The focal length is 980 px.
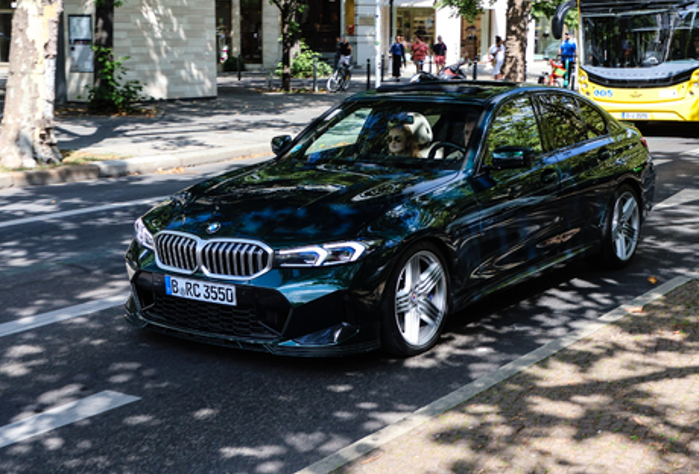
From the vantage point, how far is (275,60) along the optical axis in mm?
50778

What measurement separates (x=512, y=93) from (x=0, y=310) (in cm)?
387

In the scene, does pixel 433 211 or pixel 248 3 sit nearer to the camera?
pixel 433 211

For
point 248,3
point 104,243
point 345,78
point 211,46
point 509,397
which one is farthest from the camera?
point 248,3

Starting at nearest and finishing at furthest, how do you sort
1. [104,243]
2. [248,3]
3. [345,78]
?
[104,243] → [345,78] → [248,3]

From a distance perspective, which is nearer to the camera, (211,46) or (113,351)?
(113,351)

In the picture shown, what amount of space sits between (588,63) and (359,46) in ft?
101

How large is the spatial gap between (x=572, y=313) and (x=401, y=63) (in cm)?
3876

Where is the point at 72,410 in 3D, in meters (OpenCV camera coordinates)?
(-1.39, 0.87, 4.98)

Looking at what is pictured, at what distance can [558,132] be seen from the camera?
7.19m

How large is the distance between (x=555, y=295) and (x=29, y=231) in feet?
17.8

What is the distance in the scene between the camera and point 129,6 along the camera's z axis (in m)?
25.1

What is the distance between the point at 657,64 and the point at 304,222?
15239mm

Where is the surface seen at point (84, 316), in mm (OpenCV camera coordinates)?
(-1783, 535, 6645)

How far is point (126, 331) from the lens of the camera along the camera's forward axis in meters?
6.30

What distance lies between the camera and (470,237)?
19.6ft

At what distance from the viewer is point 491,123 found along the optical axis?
6.47 meters

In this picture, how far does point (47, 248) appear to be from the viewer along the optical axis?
892 centimetres

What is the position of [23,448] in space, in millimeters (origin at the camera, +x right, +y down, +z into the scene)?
(-1484, 965, 4528)

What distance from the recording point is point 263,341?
5342 millimetres

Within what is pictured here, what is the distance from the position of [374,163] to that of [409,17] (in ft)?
148

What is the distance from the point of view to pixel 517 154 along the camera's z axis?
6165 mm
